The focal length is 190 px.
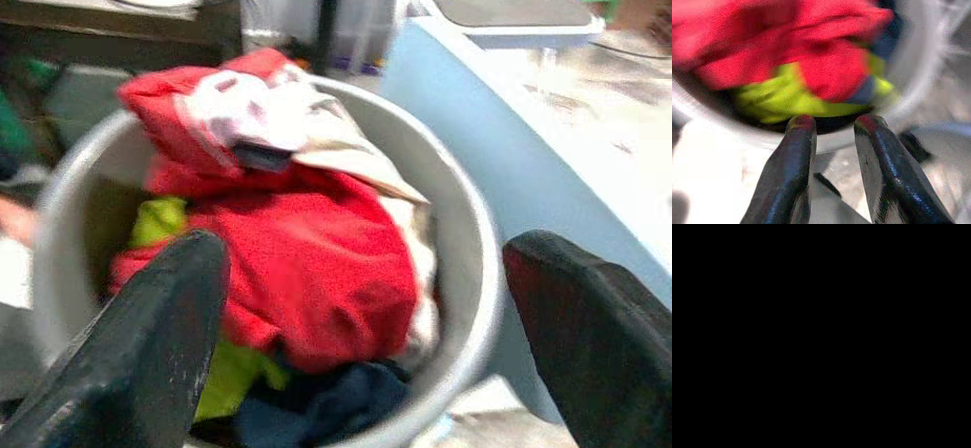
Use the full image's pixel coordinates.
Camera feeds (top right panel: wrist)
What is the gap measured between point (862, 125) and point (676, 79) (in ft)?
0.518

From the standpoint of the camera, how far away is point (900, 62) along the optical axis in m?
0.244

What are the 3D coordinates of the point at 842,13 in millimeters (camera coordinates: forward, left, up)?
(160, -17, 85)

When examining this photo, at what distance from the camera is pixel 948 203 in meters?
0.796

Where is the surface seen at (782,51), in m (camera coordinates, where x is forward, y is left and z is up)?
(0.171, 0.036, 0.056)

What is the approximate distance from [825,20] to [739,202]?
72.0 cm

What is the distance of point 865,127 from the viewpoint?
83mm

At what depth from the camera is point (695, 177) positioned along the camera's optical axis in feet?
2.198

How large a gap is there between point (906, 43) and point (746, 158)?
0.665 meters

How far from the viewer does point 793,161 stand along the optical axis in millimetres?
61

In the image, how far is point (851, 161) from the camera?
2.526ft

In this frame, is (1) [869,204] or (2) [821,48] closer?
(1) [869,204]

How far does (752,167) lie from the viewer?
704 mm

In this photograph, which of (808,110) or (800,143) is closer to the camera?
(800,143)

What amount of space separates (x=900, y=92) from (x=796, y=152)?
170mm

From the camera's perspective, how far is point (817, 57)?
6.46 inches

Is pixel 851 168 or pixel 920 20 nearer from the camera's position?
pixel 920 20
